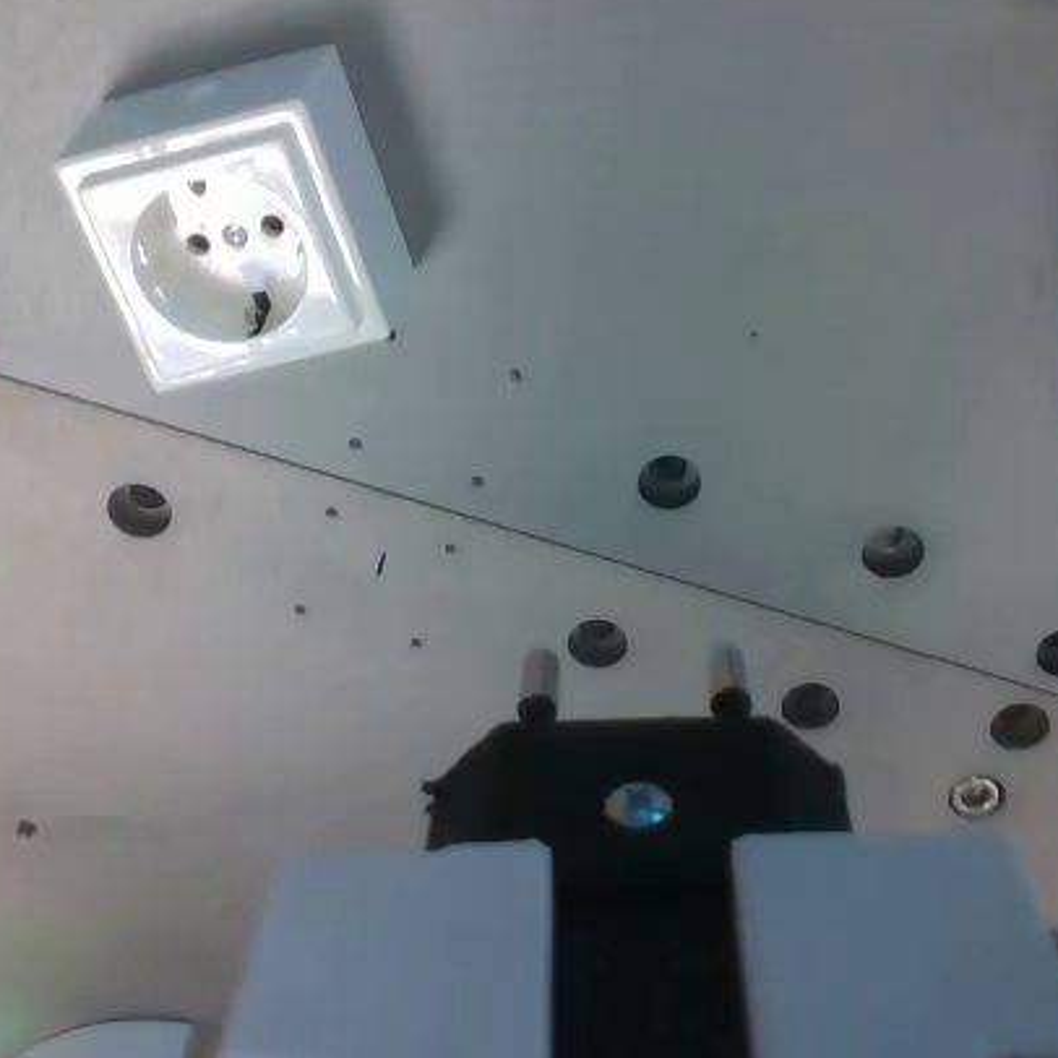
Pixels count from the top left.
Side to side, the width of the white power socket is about 71 millimetres.
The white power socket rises 51 millimetres from the work surface.
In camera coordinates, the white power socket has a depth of 381 millimetres.
